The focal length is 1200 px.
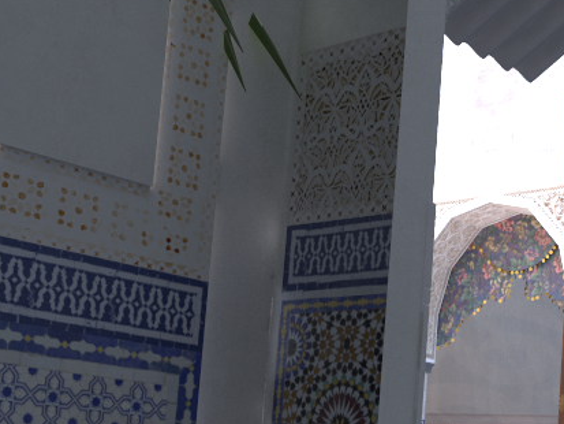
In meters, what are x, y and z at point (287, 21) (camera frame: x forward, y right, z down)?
(1.81, 0.01, -0.28)

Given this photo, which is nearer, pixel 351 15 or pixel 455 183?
pixel 351 15

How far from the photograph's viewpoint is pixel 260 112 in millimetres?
1758

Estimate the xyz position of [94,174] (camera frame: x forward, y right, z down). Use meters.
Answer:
(1.54, -0.23, -0.04)

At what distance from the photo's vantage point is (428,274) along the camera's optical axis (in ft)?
4.95

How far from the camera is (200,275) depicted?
5.36ft

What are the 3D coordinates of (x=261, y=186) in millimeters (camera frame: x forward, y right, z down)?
(1743, -28, -35)

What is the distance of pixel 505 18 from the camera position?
322 centimetres

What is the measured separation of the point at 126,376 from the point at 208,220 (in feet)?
0.82

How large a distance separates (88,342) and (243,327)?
0.86 feet

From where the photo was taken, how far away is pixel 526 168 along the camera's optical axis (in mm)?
5698

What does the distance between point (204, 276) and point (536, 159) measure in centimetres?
427

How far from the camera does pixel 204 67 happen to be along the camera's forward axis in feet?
5.51

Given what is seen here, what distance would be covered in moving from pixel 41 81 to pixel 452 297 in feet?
16.2

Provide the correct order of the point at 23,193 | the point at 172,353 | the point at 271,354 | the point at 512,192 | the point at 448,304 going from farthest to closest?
the point at 448,304 > the point at 512,192 > the point at 271,354 > the point at 172,353 > the point at 23,193

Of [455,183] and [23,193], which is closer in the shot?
[23,193]

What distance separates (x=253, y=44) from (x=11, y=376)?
2.00 feet

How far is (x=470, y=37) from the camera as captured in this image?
327 cm

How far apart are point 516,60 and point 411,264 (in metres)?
1.98

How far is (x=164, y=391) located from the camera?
1572 mm

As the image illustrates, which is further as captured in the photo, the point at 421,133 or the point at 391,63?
the point at 391,63

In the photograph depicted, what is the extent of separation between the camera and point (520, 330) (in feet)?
27.4

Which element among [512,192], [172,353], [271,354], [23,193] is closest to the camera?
[23,193]
